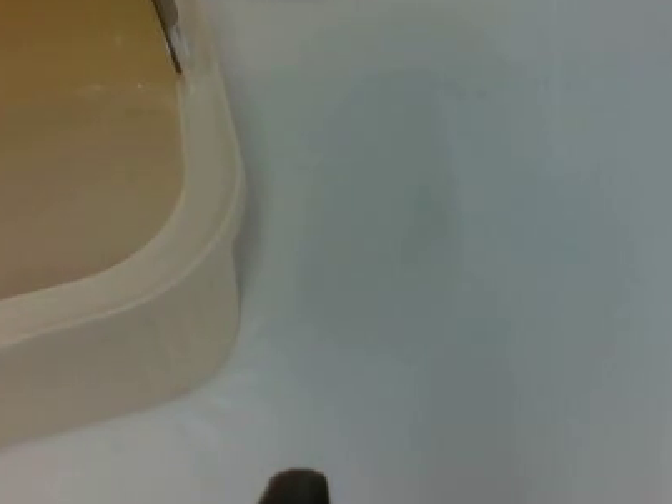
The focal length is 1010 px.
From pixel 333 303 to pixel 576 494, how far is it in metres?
0.162

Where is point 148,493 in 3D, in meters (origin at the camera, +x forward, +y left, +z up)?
(0.505, 0.092, -0.119)

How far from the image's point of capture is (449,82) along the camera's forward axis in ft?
2.084

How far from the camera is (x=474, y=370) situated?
530mm

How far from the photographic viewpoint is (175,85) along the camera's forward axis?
0.455m

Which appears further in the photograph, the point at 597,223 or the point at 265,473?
the point at 597,223

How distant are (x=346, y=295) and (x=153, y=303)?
0.161m

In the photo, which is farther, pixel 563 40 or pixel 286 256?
pixel 563 40

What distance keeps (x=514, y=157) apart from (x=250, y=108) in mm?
165

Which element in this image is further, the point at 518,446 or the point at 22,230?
the point at 22,230

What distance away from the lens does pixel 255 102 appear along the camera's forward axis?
2.080 feet

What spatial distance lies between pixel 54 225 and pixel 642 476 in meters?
0.348

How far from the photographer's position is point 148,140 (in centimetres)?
61.4

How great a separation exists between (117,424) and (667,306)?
0.978 feet

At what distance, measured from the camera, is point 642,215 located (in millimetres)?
575

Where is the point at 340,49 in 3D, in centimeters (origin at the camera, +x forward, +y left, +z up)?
(65.4, -0.3, 13.1)

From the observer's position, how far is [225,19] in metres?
0.673

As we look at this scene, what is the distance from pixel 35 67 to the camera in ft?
1.970

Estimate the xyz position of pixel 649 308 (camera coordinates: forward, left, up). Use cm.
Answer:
(54.3, -17.0, -3.1)

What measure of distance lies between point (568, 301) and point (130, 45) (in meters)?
0.288

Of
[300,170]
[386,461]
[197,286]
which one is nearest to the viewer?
[197,286]

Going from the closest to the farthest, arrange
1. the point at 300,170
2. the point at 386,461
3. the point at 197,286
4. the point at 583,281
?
the point at 197,286 → the point at 386,461 → the point at 583,281 → the point at 300,170

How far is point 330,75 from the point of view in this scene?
2.108 ft
